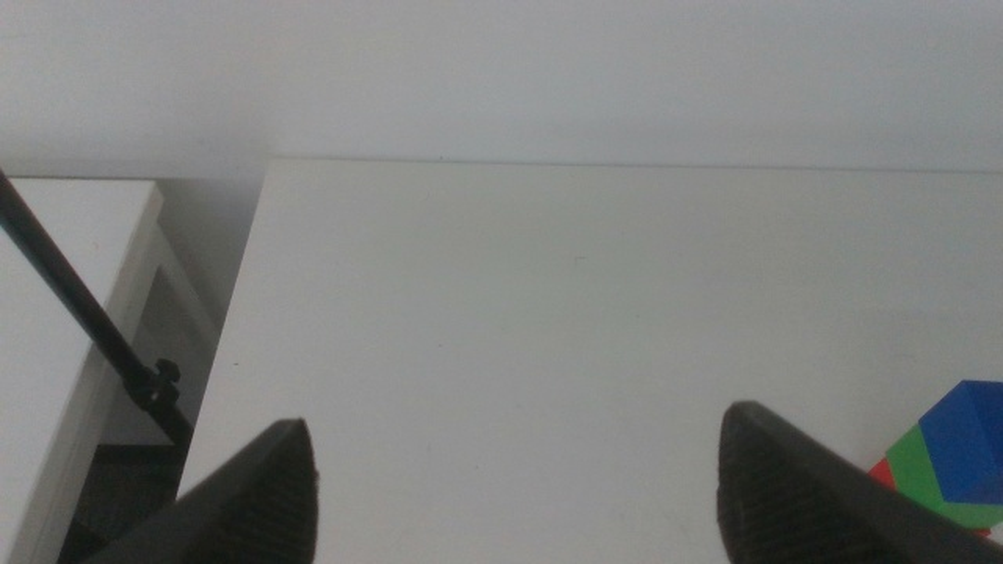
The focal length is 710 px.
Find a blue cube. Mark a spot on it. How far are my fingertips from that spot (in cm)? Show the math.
Where the fingertips would meet: pixel (531, 456), depth ≈ 11.9 cm
Blue cube: pixel (963, 422), depth ≈ 37.8 cm
Forward = object depth - fingertip depth = 37.8 - 11.9 = 25.9 cm
Right of the fingertips ≈ 23.7 cm
Down from the fingertips ≈ 4.4 cm
Total distance = sqrt(forward^2 + right^2 + down^2) = sqrt(25.9^2 + 23.7^2 + 4.4^2) = 35.4 cm
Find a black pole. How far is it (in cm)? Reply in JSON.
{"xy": [151, 389], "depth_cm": 60.3}
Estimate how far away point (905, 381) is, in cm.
54.7
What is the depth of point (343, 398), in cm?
54.2
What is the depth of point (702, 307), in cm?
59.0
